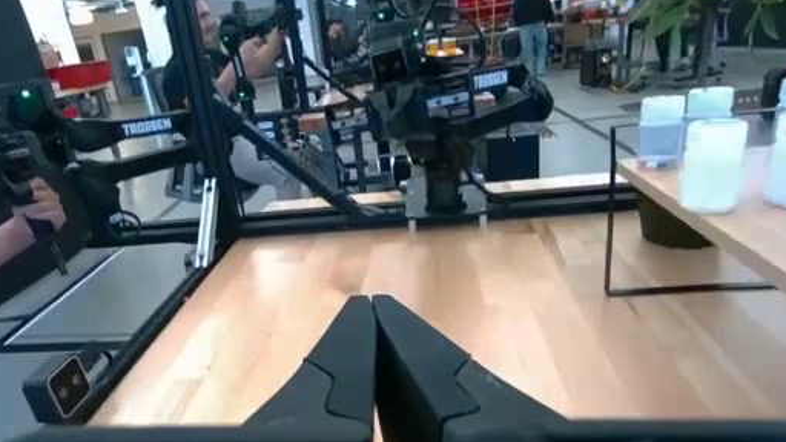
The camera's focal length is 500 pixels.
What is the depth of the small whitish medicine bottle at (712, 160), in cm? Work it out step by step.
Physical span ≈ 6.3 cm
Opposite edges: (708, 212), (716, 120)
Span in the image = √((716 − 708)² + (212 − 120)²) = 92 px
Distance = focal length × physical span / span in the image = 500 × 6.3 / 92 = 34.2 cm
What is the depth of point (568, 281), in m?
0.572
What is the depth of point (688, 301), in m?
0.503
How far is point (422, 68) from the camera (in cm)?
64.1
